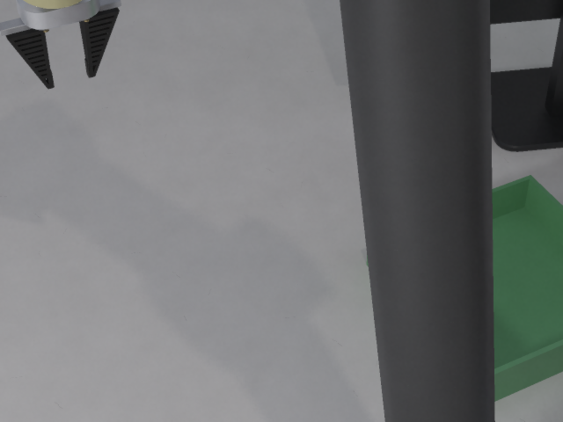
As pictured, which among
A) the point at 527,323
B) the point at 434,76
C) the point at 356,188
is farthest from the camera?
the point at 356,188

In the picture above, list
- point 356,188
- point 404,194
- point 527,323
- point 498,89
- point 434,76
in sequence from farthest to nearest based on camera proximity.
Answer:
point 498,89 → point 356,188 → point 527,323 → point 404,194 → point 434,76

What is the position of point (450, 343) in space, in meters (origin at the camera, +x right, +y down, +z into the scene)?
(0.101, 0.079, 0.594)

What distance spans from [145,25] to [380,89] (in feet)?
3.641

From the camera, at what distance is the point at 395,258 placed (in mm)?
563

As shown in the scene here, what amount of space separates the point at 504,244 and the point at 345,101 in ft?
1.114

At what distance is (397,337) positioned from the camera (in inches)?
23.73

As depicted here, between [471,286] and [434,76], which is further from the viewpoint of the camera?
[471,286]

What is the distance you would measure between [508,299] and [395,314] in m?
0.547

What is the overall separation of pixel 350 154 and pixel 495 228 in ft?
0.729

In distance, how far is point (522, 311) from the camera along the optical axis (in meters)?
1.092

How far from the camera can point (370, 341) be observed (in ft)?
3.517

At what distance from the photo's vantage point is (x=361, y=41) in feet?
1.610

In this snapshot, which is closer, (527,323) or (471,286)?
(471,286)

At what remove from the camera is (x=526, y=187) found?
1.192 metres

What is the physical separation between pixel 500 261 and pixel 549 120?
0.273m

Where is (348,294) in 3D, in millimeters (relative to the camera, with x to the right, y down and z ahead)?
(76, 94, 1123)

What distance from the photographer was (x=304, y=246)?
1182mm

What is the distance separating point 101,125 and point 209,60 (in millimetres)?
206

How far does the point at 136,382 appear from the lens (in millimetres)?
1042

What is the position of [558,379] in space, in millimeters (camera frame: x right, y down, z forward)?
(284, 173, 1027)

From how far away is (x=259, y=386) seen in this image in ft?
3.389

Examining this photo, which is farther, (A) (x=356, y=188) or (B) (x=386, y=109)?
(A) (x=356, y=188)
